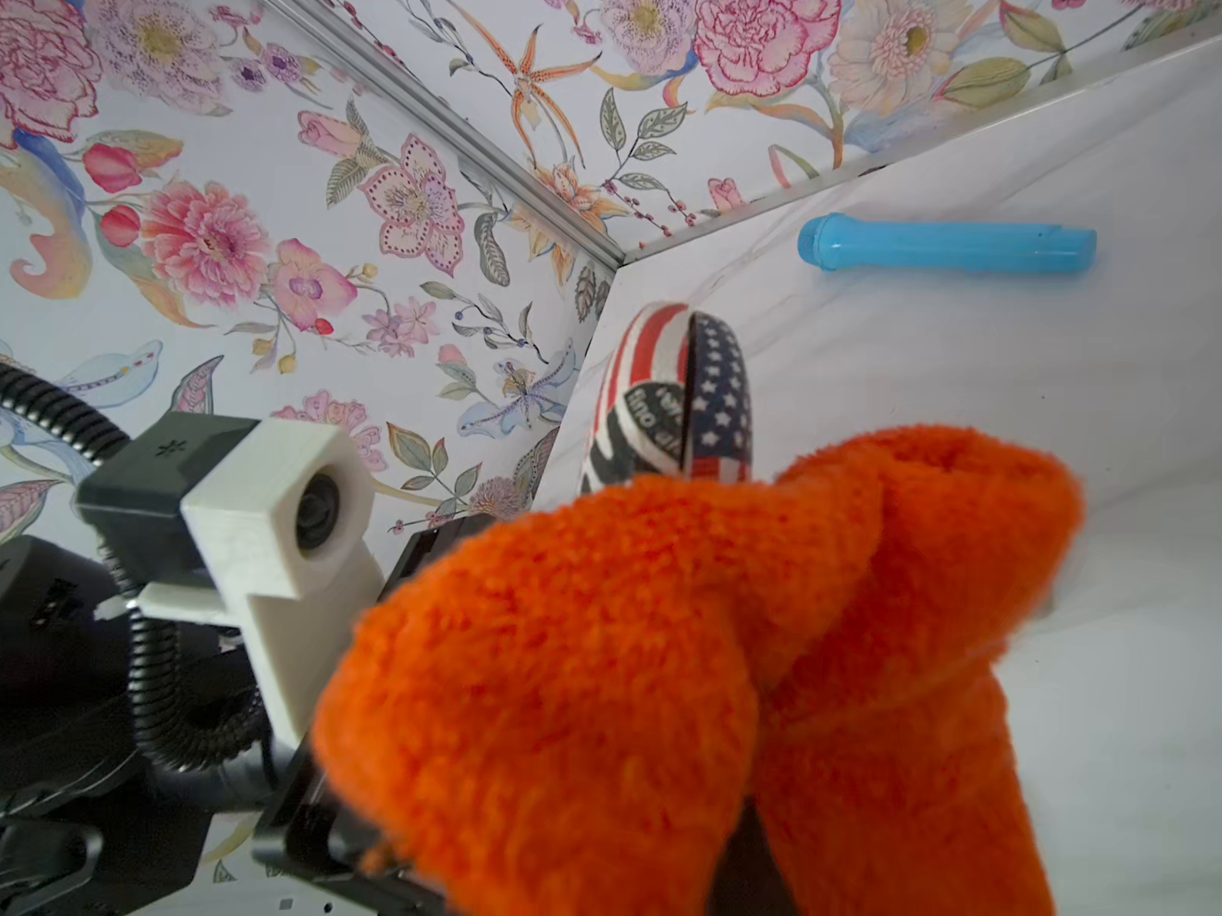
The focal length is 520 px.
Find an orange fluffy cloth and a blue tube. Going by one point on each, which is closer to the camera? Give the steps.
Orange fluffy cloth: at (676, 648), depth ≈ 5.8 cm
Blue tube: at (840, 243), depth ≈ 46.3 cm
Depths: 5.8 < 46.3
Answer: orange fluffy cloth
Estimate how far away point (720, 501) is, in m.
0.07
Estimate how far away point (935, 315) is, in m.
0.41
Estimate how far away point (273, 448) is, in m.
0.11
